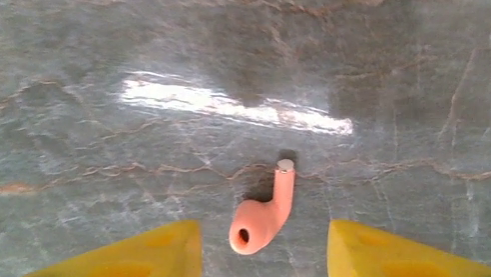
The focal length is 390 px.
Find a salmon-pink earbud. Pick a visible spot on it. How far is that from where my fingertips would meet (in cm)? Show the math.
Where the fingertips would meet: pixel (265, 237), depth: about 9.3 cm
Salmon-pink earbud: pixel (261, 219), depth: about 12.0 cm
Forward = object depth - fingertip depth = 12.0 - 9.3 = 2.7 cm
Right of the fingertips: about -0.1 cm
Down from the fingertips: about 0.4 cm
Distance = sqrt(forward^2 + right^2 + down^2) = sqrt(2.7^2 + (-0.1)^2 + 0.4^2) = 2.7 cm
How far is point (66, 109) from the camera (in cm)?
12.7
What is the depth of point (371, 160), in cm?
11.9
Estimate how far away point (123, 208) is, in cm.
14.6
